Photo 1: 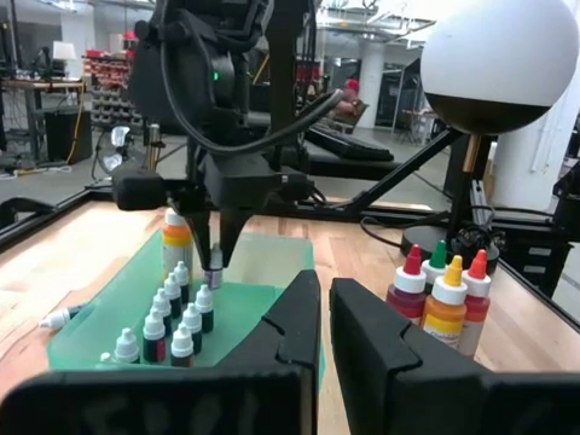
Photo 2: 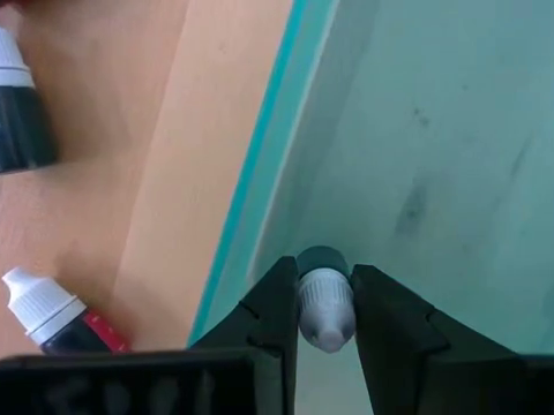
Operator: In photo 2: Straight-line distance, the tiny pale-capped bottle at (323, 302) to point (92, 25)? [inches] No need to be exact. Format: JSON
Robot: {"estimate_in": 4}
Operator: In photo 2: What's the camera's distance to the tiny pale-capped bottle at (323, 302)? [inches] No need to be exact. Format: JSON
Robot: {"estimate_in": 4}
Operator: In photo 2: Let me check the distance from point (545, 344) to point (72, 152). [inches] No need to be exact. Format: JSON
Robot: {"estimate_in": 7}
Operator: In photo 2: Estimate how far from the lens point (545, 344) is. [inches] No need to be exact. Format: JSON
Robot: {"estimate_in": 5}
